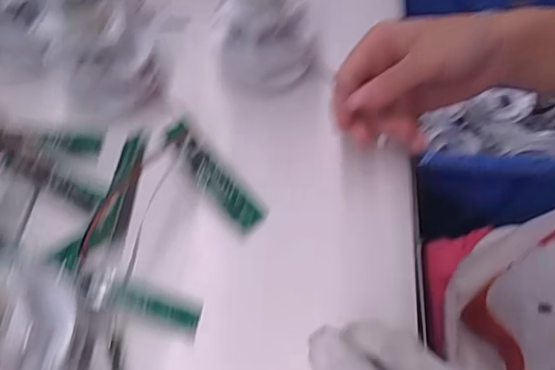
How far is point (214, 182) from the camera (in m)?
0.296
